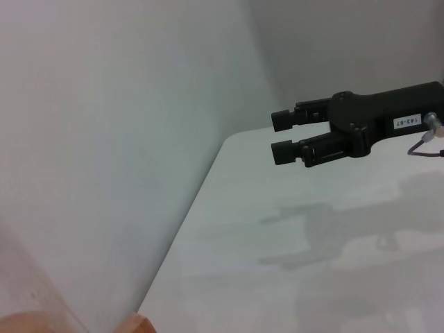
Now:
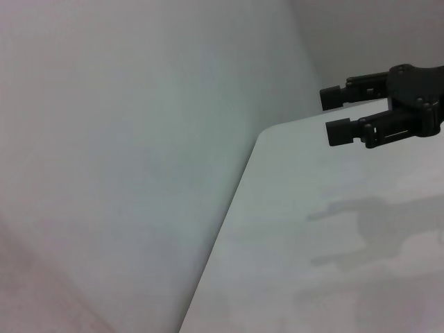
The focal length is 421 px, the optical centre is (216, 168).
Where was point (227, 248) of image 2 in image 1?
[187, 246]
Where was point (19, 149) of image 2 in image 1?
out of view
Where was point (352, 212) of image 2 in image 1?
[300, 218]
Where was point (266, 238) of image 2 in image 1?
[222, 239]
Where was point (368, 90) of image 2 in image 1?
[314, 114]
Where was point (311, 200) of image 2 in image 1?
[266, 206]
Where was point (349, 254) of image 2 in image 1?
[294, 256]
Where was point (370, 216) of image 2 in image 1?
[315, 222]
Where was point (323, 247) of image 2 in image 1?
[272, 249]
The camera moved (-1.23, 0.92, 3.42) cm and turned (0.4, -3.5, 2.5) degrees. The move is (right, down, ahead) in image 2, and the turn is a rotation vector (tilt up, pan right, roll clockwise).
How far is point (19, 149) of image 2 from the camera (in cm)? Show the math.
Match in image 1: out of view, so can't triangulate
Depth ≈ 28.0 cm
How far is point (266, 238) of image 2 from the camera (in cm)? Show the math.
Match in image 1: (222, 239)
Lens distortion: small
Corrected for the turn = (222, 239) rotated by (-0.4, 3.5, -2.5) degrees = (251, 241)
Shift in x = 251 − 266 = -15 px
Pixels from centre = 251 − 216 = 35 px
Depth = (focal length × move right − pixels from centre × move ahead) / shift = (421 × (-1.23) − 35 × 3.42) / (-15) = (-517.83 − 119.7) / (-15) = -637.53 / (-15) = 42.5 cm
